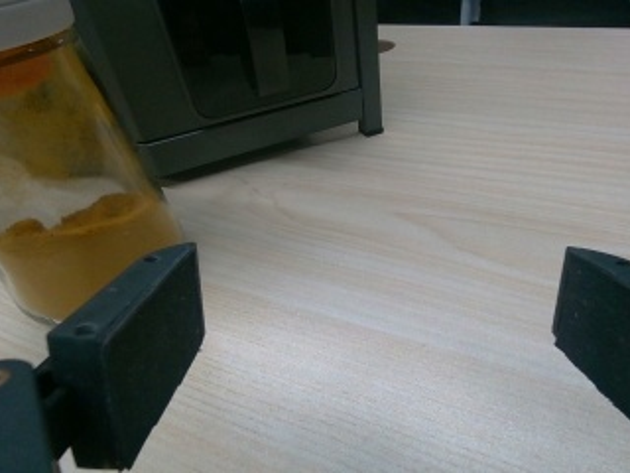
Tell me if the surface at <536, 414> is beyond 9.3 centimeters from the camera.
Yes.
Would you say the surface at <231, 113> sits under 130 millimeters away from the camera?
No.
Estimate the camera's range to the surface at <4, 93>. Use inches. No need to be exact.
The camera is 5 inches from the surface at <4, 93>.
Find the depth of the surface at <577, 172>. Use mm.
Approximately 211 millimeters.
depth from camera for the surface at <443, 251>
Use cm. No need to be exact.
Its depth is about 18 centimeters.
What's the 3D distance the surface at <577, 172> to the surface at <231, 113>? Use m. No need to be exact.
That's roughly 0.18 meters.
